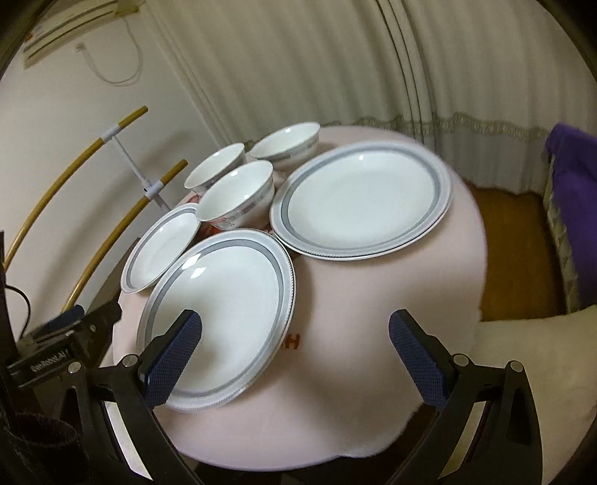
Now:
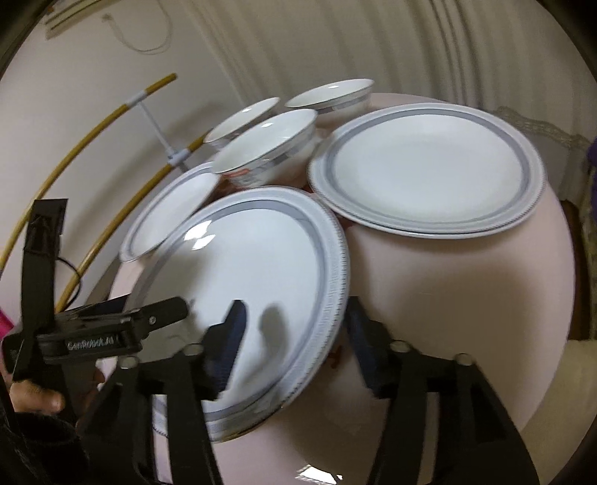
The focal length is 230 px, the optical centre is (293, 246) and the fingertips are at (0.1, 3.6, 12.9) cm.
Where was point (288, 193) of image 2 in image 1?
[254, 234]
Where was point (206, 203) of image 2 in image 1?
[193, 242]
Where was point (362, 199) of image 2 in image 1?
[308, 235]
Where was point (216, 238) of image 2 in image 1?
[206, 270]
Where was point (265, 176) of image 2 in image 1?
[237, 221]
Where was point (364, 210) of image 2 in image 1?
[309, 245]
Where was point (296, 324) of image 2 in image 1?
[264, 327]
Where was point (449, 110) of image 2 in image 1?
[380, 146]
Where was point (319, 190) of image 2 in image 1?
[276, 231]
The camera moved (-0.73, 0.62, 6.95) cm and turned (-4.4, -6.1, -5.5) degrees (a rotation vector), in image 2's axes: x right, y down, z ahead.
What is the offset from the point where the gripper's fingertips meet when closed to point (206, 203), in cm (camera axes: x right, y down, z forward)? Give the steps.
Match in image 1: (193, 242)
Lens distortion: too large to triangulate
Depth by eye ≈ 22.8 cm
Right of the camera ≈ -9.3 cm
Down from the camera ≈ -4.5 cm
Offset = (right, down, depth) - fingertips = (-9.3, -4.5, 22.8) - (0.1, 3.6, 12.9) = (-9.4, -8.1, 9.9) cm
Between the fingers? no
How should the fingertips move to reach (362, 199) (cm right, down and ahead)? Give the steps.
Match in image 1: (308, 235)
Lens distortion: too large to triangulate
Depth by eye ≈ 15.3 cm
Right of the camera ≈ 4.8 cm
Down from the camera ≈ -3.2 cm
Offset = (right, down, depth) - fingertips = (4.8, -3.2, 15.3) - (0.1, 3.6, 12.9) = (4.7, -6.8, 2.4) cm
Between the fingers? no
